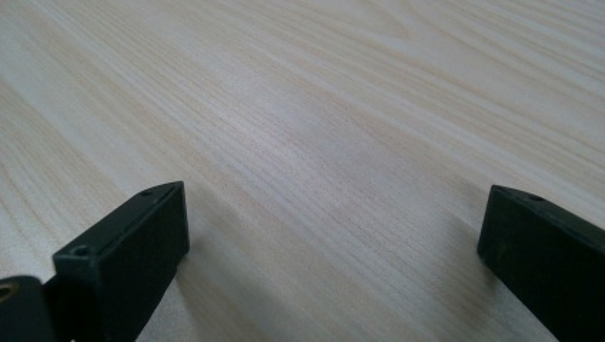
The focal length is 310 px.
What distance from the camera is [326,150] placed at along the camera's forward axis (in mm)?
115

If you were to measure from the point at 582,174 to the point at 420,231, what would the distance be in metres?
0.065

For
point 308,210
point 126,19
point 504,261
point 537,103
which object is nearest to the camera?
point 504,261

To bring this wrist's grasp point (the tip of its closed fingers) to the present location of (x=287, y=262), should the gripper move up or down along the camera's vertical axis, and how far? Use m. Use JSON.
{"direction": "down", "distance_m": 0.022}

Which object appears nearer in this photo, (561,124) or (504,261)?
(504,261)

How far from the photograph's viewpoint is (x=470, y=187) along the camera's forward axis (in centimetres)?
10.8

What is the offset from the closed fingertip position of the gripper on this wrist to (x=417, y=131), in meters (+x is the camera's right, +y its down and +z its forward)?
(0.035, -0.021, 0.006)

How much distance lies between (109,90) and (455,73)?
0.147 meters

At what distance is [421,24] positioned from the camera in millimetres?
147

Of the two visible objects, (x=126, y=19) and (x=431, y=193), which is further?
(x=126, y=19)

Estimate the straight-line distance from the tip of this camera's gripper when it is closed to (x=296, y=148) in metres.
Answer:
0.019

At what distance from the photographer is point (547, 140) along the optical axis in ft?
0.384

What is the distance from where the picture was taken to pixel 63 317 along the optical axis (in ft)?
0.156

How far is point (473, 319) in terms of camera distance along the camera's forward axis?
8.9 cm

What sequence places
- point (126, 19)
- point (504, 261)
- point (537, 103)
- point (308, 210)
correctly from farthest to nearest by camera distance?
point (126, 19) → point (537, 103) → point (308, 210) → point (504, 261)

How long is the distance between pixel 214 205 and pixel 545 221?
3.55 inches

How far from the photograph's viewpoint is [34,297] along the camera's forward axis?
4.4 centimetres

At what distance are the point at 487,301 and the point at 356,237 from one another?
4.2 cm

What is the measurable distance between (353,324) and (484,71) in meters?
0.117

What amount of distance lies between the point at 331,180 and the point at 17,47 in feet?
0.509

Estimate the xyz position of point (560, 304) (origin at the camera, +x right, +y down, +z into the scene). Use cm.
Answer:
(5.1, 2.7, 6.1)

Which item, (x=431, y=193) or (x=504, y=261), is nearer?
(x=504, y=261)

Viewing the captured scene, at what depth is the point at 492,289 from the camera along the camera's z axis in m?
0.093

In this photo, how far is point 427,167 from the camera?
0.112 m

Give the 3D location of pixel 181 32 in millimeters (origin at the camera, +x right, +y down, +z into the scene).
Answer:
(-56, -65, 144)

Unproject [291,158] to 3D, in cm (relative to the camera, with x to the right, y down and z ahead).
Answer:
(-0.4, -0.4, 11.3)

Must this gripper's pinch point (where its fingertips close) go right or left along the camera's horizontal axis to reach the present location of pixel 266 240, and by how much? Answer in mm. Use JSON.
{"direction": "left", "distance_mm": 20}
